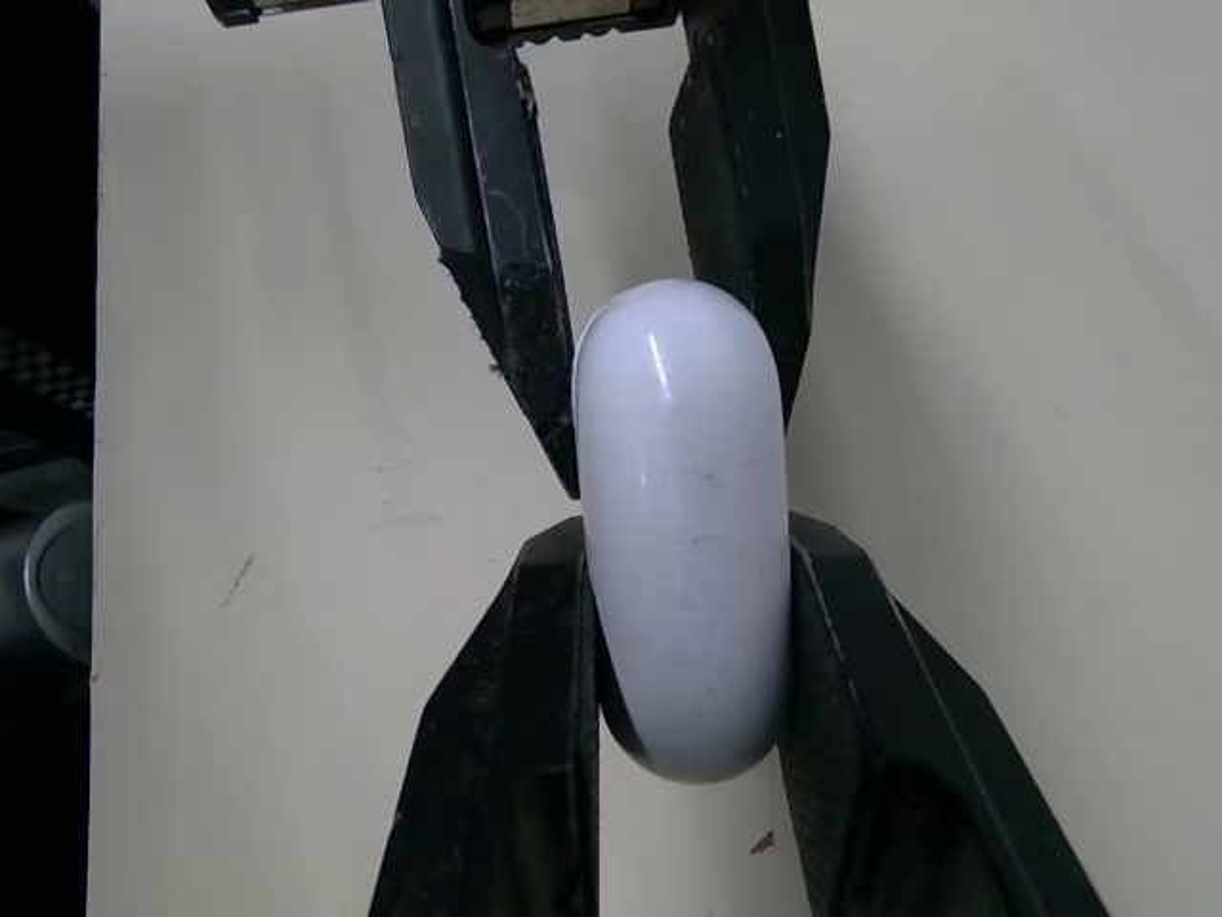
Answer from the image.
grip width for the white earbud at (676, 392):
2 cm.
